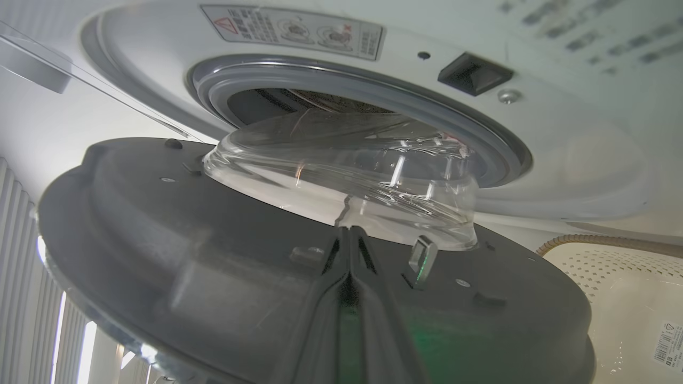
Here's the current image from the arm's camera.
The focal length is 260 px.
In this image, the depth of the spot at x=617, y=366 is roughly 0.347 m.
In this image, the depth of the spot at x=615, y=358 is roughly 0.352 m.
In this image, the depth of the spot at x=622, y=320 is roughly 0.355 m.
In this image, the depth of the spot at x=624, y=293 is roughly 0.348 m.
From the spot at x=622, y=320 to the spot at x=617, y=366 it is 0.067 m.
